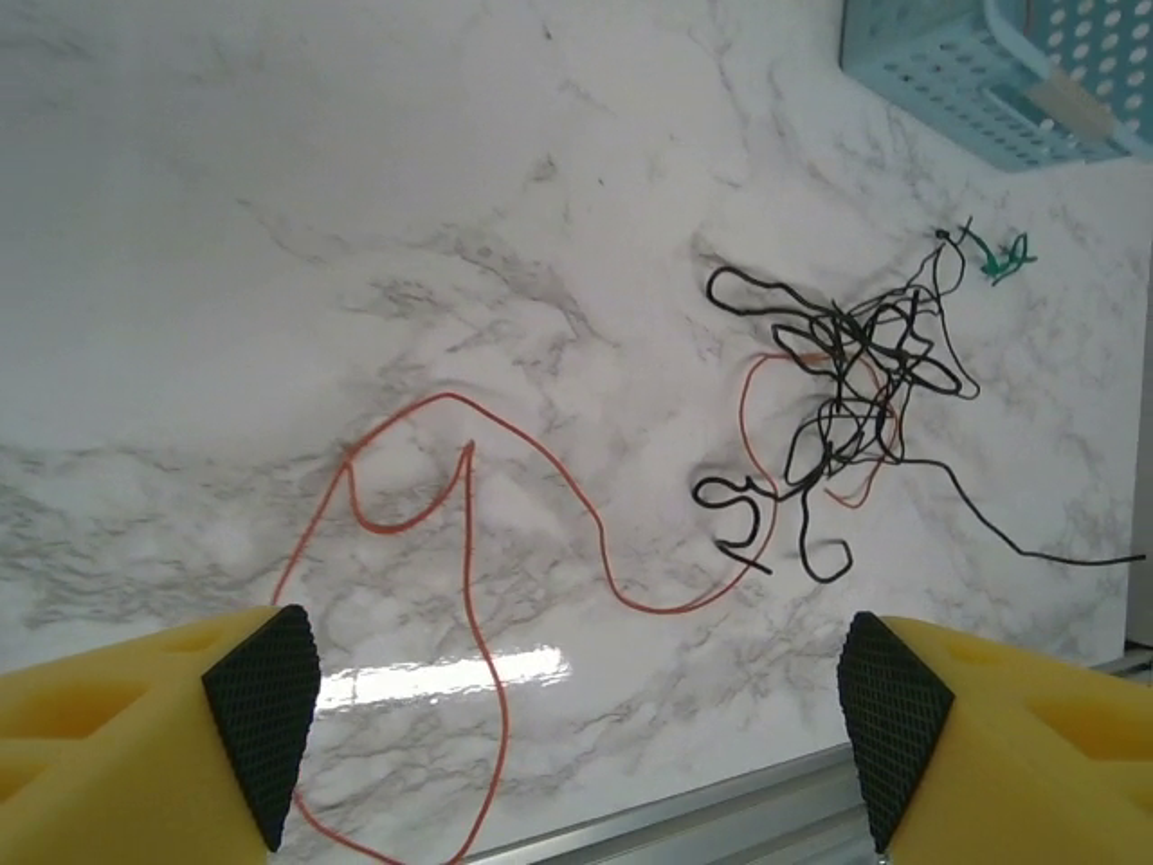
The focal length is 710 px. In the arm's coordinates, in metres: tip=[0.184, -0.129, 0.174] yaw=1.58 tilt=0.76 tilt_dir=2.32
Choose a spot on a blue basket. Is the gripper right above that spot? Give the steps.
Blue basket: at (1031, 81)
Where the gripper would land: (294, 508)
Error right in the picture ~ 0.327 m
Error up in the picture ~ 0.198 m
Picture right, in the arm's axes = (cos(yaw), sin(yaw)) = (cos(1.58), sin(1.58)) = (-0.009, 1.000)
Picture up, in the arm's axes = (-sin(yaw), cos(yaw)) = (-1.000, -0.009)
Move = error right * picture right + error up * picture up = 0.327 * (-0.009, 1.000) + 0.198 * (-1.000, -0.009) = (-0.201, 0.325) m
Target = tip + move = (0.184, -0.129) + (-0.201, 0.325) = (-0.017, 0.196) m
Distance to move = sqrt((-0.201)**2 + 0.325**2) = 0.382 m
Lined up (within 0.02 m)? 0.382 >= 0.02, so no
